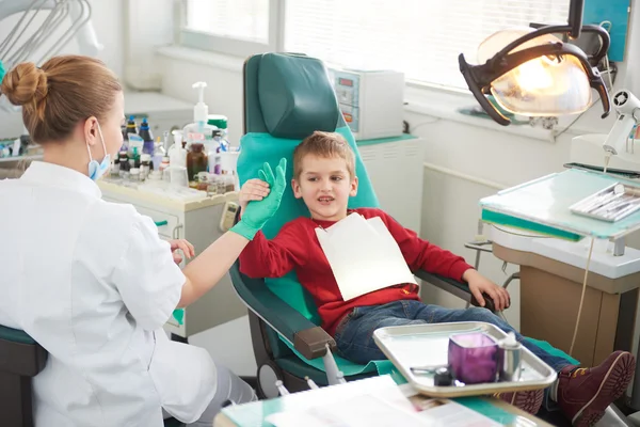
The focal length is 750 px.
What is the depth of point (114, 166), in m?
2.742
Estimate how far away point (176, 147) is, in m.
2.680
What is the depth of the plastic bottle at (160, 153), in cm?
276.8
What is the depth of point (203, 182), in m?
2.619
